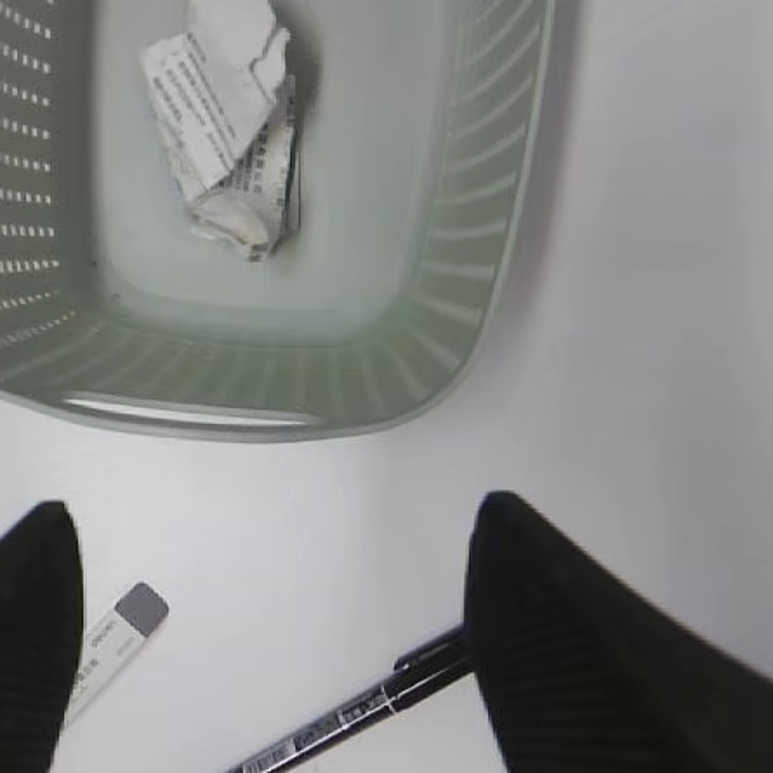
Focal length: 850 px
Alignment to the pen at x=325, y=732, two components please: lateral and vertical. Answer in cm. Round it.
2 right, 17 down
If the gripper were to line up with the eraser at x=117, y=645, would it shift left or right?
left
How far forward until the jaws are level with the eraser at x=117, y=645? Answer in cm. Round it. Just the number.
14
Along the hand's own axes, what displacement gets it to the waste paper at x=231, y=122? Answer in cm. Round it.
1 left, 4 up, 20 forward
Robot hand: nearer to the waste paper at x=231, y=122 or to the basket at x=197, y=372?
basket
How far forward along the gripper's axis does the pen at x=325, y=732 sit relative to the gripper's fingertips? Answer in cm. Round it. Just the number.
13
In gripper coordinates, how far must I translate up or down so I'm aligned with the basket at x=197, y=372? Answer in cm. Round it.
3 down
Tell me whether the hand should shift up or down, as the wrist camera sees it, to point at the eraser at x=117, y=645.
down
